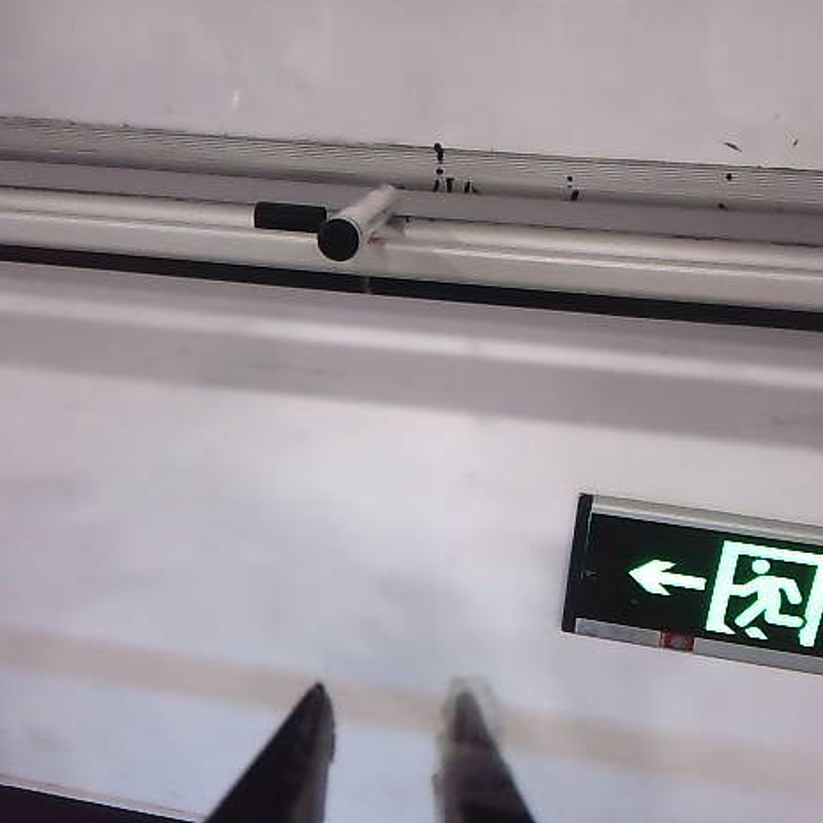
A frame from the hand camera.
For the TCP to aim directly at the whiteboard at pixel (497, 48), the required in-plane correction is 2.1 centimetres right and 2.6 centimetres up.
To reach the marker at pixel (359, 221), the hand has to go left.
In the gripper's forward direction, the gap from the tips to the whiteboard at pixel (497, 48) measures 32.7 centimetres.
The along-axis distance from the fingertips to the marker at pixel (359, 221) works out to 21.4 centimetres.
